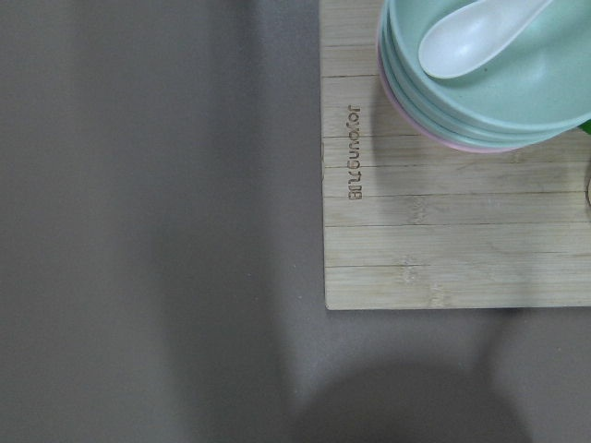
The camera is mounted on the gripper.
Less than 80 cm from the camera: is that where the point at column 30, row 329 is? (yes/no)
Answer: yes
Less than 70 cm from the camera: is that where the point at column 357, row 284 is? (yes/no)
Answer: yes
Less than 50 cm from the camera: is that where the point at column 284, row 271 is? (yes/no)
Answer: yes
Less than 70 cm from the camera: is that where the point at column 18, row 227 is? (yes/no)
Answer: yes
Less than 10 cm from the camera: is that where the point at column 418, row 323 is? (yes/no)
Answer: no
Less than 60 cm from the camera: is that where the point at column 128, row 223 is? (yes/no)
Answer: yes
